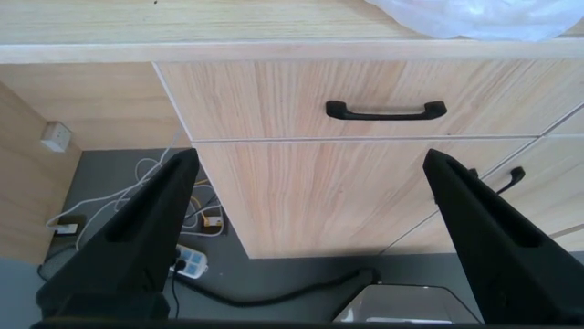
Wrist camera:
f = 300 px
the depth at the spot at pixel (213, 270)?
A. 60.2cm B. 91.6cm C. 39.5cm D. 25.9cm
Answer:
B
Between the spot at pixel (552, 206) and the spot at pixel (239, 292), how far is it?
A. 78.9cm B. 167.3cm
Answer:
A
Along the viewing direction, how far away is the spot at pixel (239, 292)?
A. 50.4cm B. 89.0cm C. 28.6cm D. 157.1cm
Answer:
B
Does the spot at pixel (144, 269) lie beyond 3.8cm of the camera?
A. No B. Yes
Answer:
B
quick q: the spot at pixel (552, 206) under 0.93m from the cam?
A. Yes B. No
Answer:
A
